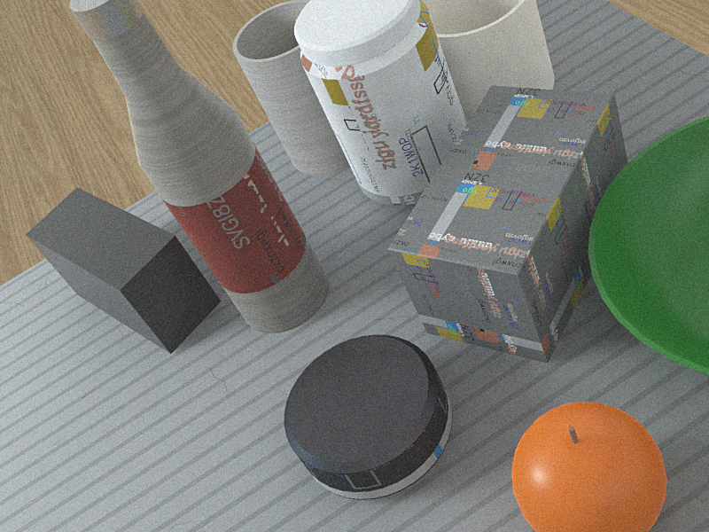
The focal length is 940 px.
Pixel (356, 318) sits 57.0 cm from the camera.
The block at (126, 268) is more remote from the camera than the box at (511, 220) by 9.9 cm.
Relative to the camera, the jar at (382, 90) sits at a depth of 54.8 cm.
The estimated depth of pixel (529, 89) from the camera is 53.8 cm.
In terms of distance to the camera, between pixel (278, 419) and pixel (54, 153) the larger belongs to pixel (54, 153).
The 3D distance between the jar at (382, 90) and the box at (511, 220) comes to 12.5 cm.
